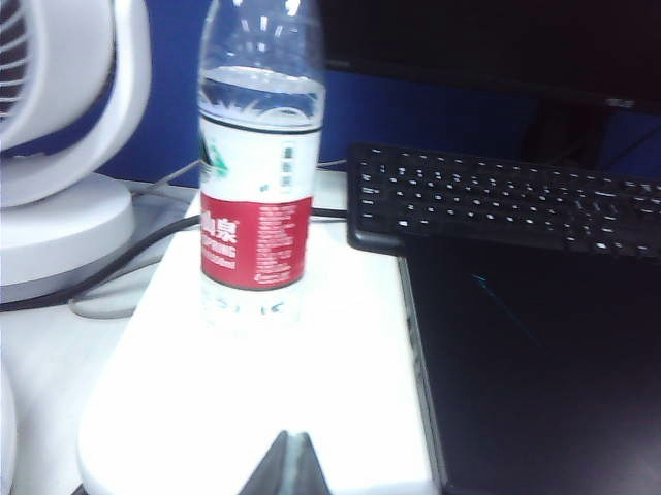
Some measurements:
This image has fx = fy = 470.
Estimate the camera's range to the spot at [618, 25]. [millimetres] A rough figure will do. Digits only. -> 421
Which is the far one, the spot at [572, 185] or the spot at [355, 362]? -> spot at [572, 185]
From the camera, how far is the spot at [81, 345] (millimetres)? A rough figure will do. Digits only. -> 335
How far does the camera sit from the spot at [274, 317] (millimetres)? A rough figure will do. Digits only. -> 259
Who's closer to the camera, the spot at [218, 387] or the spot at [167, 30]? -> spot at [218, 387]
